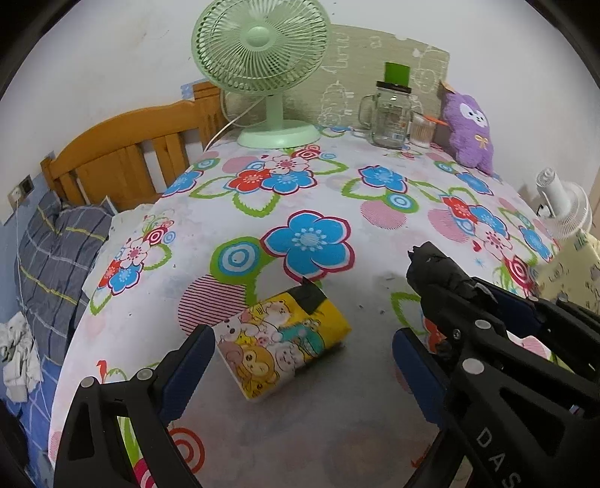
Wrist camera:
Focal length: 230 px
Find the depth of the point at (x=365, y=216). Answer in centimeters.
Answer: Estimated at 24.2 cm.
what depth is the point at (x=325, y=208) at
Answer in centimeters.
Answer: Looks like 25.1 cm.
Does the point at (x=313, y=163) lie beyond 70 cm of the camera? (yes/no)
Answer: no
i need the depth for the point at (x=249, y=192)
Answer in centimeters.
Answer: About 27.5 cm.
